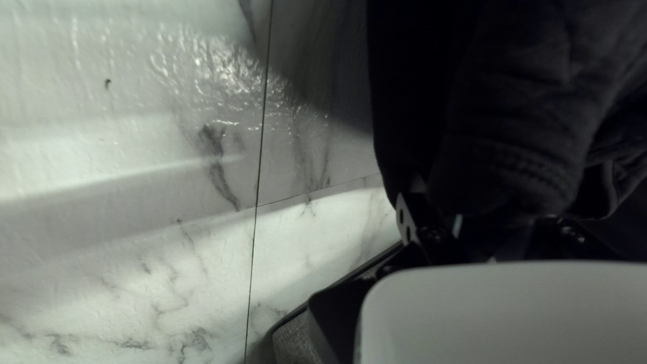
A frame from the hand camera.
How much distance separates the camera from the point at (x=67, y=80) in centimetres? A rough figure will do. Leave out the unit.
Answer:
13
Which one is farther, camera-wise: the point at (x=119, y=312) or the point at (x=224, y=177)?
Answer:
point at (x=119, y=312)
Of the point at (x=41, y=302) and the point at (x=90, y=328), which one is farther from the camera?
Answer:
point at (x=90, y=328)
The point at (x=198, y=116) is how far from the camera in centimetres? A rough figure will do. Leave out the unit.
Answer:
17
